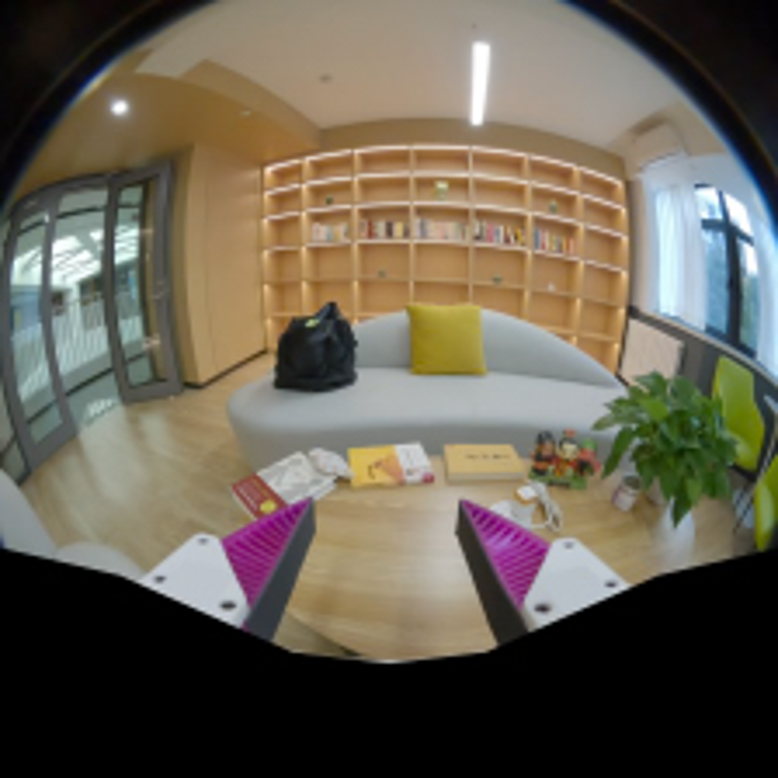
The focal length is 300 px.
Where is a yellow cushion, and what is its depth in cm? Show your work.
Position in the image: (446, 338)
Endpoints: (411, 338), (481, 338)
Apparent size = 481 - 411 = 70 px
Real size ~ 36.4 cm
Depth = focal length * real size / apparent size = 300 * 36.4 / 70 = 156.0 cm
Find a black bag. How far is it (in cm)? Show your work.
Position in the image: (317, 349)
Endpoints: (279, 347), (356, 347)
Apparent size = 356 - 279 = 77 px
Real size ~ 34.4 cm
Depth = focal length * real size / apparent size = 300 * 34.4 / 77 = 134.0 cm
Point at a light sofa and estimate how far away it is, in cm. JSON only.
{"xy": [418, 390], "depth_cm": 134.5}
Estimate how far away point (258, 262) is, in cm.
275.7
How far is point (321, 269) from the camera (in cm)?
301.7
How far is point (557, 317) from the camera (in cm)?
272.6
